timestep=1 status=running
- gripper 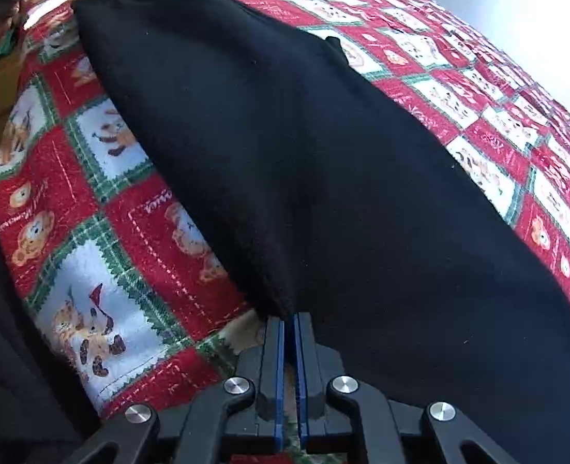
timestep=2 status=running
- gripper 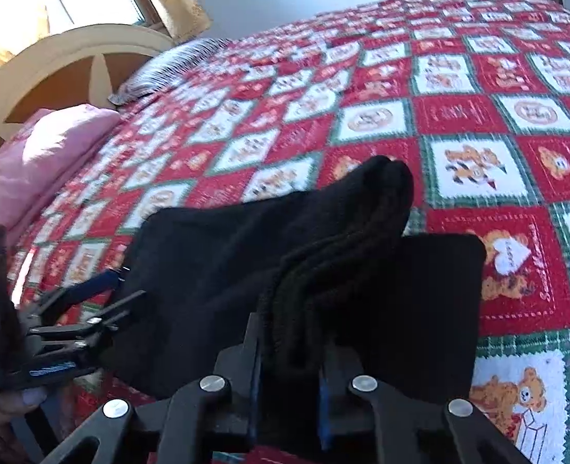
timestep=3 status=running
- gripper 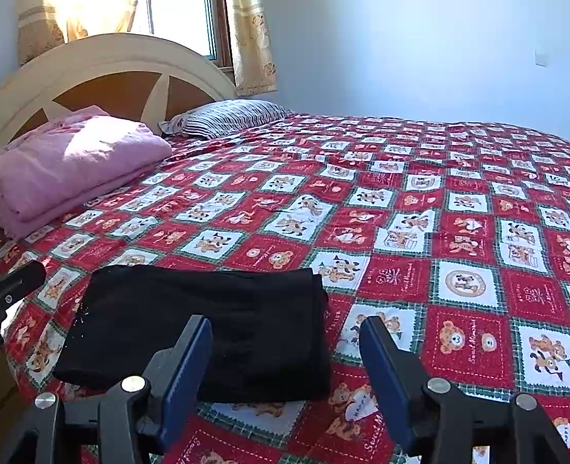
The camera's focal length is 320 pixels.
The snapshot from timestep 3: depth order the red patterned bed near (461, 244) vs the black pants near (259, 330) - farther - the red patterned bed
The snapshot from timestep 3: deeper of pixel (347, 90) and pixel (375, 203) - pixel (347, 90)
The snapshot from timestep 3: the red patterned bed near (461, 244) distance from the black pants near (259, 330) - 0.321 metres
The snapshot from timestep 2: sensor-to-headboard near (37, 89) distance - 0.932 metres
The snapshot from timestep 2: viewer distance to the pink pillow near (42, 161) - 0.685 metres
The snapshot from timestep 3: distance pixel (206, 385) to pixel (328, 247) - 0.266 metres
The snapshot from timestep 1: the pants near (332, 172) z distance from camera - 0.158 metres
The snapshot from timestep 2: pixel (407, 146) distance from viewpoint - 0.271 metres
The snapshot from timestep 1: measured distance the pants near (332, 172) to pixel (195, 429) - 0.131 metres
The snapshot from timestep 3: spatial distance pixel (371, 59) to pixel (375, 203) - 1.964 metres
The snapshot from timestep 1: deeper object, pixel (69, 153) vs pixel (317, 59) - pixel (317, 59)
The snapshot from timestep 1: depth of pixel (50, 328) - 0.123 metres
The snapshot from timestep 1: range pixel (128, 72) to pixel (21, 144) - 0.103 metres
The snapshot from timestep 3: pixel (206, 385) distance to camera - 0.245 metres
